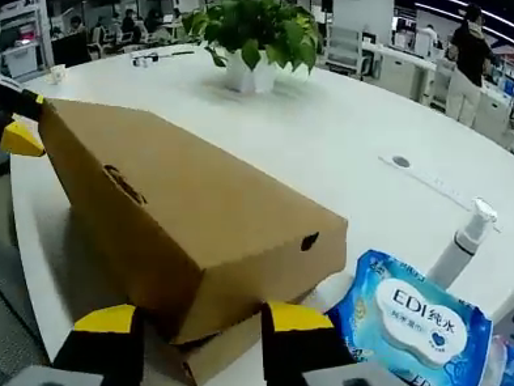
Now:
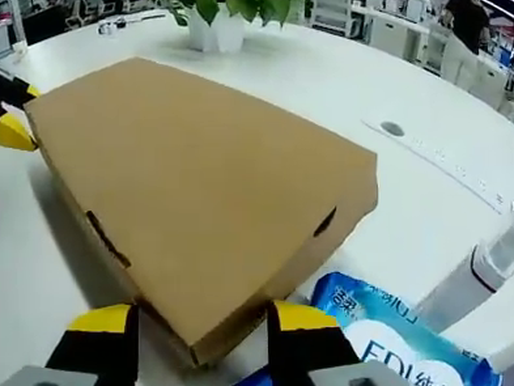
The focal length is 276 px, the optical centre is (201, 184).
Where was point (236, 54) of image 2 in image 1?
[268, 96]
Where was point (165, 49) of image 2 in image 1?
[205, 87]
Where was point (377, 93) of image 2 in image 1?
[388, 132]
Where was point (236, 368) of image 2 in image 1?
hidden
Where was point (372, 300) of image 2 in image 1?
[394, 267]
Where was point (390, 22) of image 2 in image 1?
[398, 59]
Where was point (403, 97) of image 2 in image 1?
[409, 135]
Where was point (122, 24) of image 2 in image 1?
[155, 57]
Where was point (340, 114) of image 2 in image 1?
[360, 150]
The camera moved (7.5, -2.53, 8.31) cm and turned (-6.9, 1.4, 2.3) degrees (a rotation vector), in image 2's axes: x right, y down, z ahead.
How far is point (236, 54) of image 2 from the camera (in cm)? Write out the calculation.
In image 1: (268, 96)
Lens distortion: too large to triangulate
Depth ≈ 59.2 cm
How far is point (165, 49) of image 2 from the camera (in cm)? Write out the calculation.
In image 1: (205, 87)
Lens distortion: too large to triangulate
Depth ≈ 66.7 cm
